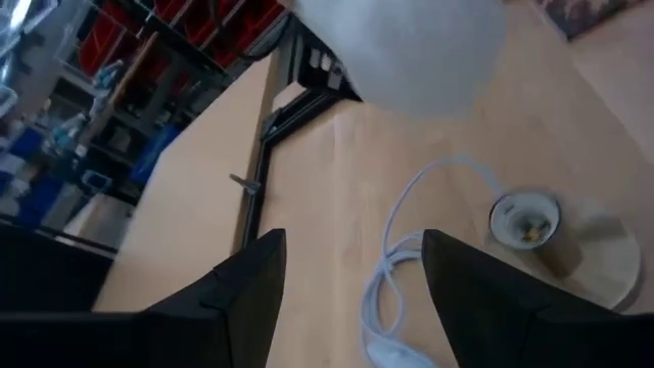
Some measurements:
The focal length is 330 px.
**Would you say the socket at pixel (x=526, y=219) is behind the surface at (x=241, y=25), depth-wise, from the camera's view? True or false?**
false

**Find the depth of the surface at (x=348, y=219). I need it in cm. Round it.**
45

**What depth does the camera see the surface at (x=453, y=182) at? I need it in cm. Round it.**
36

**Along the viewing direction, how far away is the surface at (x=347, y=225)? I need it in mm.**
446

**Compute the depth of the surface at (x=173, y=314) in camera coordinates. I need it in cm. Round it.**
6

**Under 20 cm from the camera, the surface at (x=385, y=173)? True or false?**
false

